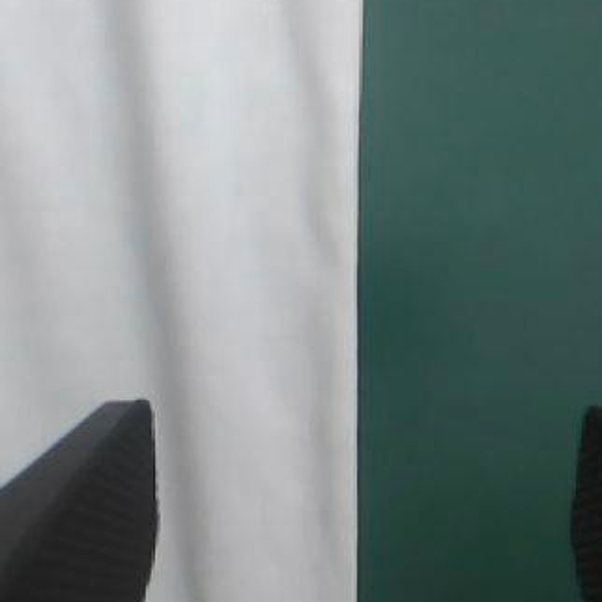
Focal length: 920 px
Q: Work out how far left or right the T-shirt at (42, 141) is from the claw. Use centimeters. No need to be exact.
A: 8 cm left to line up with the T-shirt at (42, 141).
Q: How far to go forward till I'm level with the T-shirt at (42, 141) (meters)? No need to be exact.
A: I'd say 0.12 m.
